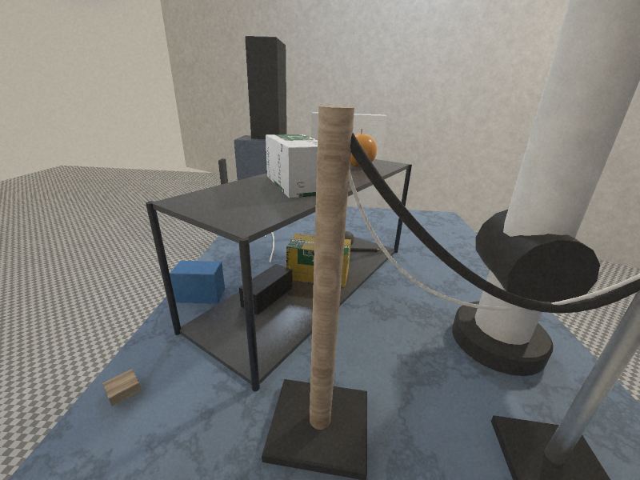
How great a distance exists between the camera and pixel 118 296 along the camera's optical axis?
6.600 feet

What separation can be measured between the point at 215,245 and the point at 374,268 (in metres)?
0.40

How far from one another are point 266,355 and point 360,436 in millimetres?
171

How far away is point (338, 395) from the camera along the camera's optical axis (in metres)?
0.38

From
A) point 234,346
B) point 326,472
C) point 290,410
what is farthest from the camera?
point 234,346

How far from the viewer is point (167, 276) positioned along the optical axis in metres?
0.44

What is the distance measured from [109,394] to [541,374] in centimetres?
58.3

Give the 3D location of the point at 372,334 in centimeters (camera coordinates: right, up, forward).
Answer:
(8.6, -15.6, 50.5)

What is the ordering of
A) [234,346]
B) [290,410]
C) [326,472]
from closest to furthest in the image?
[326,472]
[290,410]
[234,346]

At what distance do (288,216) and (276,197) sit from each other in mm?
77

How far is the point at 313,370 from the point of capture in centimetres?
31.1

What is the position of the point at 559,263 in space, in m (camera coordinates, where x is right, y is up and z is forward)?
(0.289, -0.028, 0.369)

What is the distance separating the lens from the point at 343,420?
0.35m

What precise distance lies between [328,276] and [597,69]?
334 mm

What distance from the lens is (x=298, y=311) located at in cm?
53.9

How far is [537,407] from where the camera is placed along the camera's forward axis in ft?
1.30

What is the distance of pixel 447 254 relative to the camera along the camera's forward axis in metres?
0.24

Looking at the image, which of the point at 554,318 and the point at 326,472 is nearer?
the point at 326,472

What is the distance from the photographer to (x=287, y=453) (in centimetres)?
32.1

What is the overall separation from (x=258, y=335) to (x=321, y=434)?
18.5 centimetres

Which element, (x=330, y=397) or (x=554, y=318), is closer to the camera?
(x=330, y=397)

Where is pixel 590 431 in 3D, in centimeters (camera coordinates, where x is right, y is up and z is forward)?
(32.6, -23.1, 36.9)
